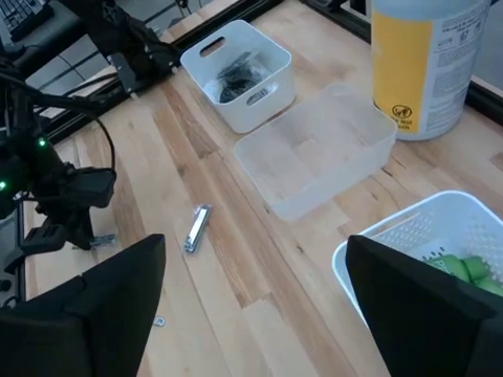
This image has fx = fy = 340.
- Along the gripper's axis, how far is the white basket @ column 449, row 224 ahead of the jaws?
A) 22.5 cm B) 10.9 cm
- A)
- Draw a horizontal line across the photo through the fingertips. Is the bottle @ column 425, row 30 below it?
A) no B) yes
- A)
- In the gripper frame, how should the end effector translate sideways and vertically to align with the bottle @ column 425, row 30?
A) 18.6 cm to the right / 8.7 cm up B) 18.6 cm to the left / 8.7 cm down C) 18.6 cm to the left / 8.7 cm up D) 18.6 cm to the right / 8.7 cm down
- A)
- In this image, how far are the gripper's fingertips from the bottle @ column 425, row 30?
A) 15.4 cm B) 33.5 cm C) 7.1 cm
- B)
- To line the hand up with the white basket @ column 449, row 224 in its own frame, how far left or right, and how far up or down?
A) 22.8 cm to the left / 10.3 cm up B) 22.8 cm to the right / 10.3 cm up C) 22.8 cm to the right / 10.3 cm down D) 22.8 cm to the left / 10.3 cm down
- C)
